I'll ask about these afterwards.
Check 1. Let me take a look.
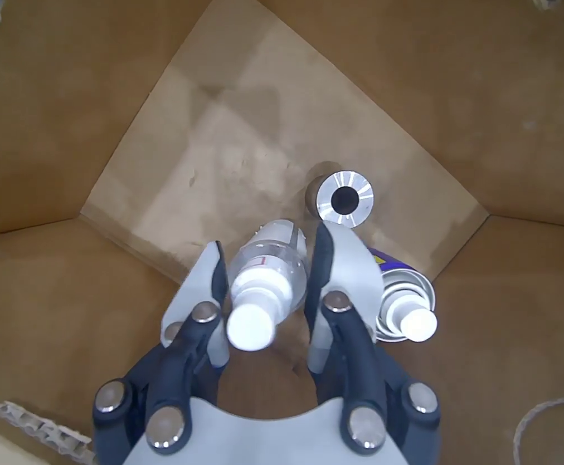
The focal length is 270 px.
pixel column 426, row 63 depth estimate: 14cm
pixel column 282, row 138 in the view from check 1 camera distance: 22cm
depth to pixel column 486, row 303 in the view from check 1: 20cm
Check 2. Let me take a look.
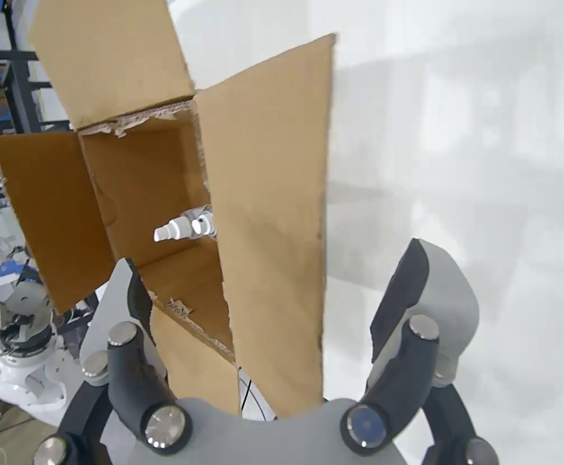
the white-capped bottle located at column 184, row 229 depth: 31cm
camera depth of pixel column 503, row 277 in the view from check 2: 23cm
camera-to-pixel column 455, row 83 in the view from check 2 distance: 21cm
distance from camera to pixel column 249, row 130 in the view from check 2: 14cm
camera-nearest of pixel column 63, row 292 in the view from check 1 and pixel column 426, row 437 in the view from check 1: Pixel column 426, row 437 in the view from check 1
